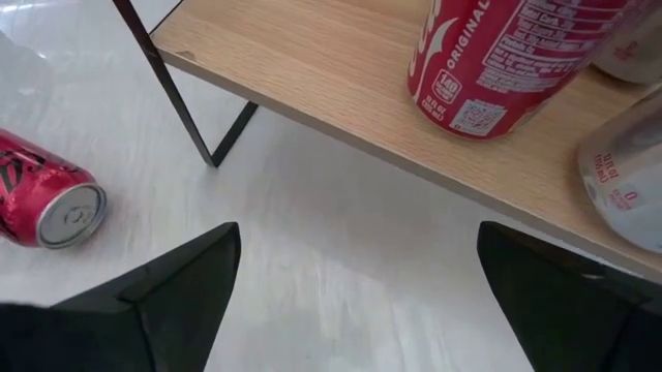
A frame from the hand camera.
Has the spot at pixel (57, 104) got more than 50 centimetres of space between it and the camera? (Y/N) N
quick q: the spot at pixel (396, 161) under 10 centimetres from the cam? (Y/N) N
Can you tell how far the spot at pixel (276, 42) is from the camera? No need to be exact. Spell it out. eighteen centimetres
